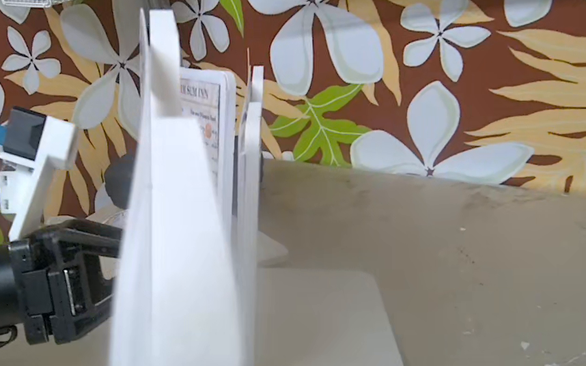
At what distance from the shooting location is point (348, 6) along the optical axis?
68.6 centimetres

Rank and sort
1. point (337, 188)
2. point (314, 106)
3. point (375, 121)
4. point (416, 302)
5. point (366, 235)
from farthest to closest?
point (314, 106) → point (375, 121) → point (337, 188) → point (366, 235) → point (416, 302)

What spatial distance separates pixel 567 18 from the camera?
0.568m

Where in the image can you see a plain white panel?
(174,293)

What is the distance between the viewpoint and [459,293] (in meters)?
0.461

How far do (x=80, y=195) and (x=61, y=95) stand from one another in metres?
0.171

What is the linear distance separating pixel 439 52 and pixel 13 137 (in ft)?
1.702

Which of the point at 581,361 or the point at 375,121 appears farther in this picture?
the point at 375,121

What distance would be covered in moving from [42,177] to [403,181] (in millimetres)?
493

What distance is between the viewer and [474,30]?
616 millimetres

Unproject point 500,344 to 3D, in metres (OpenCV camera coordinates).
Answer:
(0.154, 0.120, 0.404)

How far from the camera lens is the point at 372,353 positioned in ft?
1.322

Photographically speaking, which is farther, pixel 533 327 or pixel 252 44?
pixel 252 44

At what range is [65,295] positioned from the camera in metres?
0.261

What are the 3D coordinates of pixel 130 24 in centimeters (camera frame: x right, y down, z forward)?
(-30.3, -27.5, 84.3)

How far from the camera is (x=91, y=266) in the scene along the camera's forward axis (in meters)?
0.285

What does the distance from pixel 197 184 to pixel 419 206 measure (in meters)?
0.567

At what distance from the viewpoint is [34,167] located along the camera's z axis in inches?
10.96
